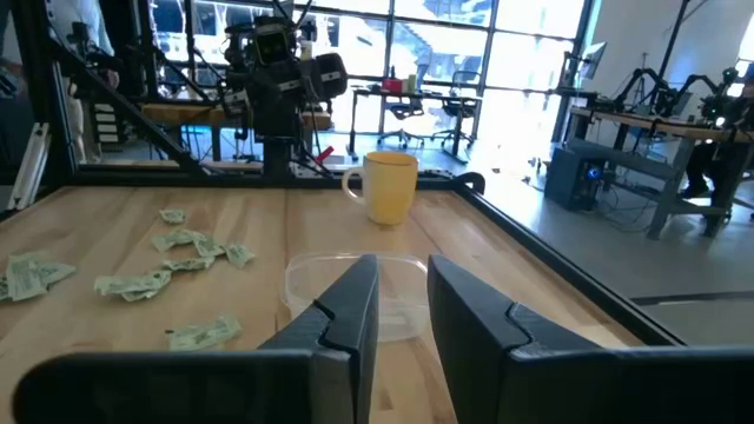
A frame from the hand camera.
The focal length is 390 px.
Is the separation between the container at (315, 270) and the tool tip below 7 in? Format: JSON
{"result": false}
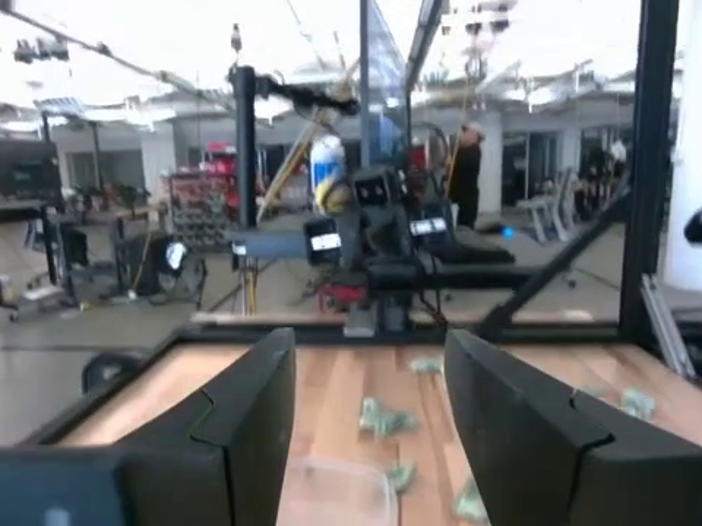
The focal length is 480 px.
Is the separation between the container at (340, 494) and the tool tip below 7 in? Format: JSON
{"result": false}
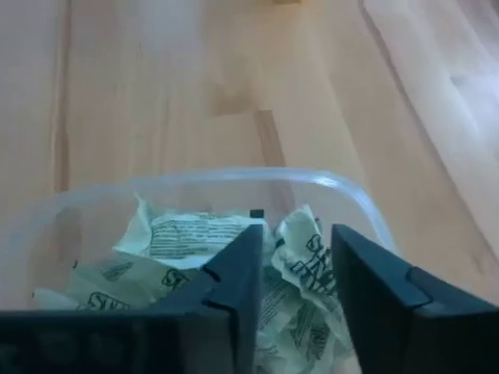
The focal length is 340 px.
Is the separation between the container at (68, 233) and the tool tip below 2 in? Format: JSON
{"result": false}
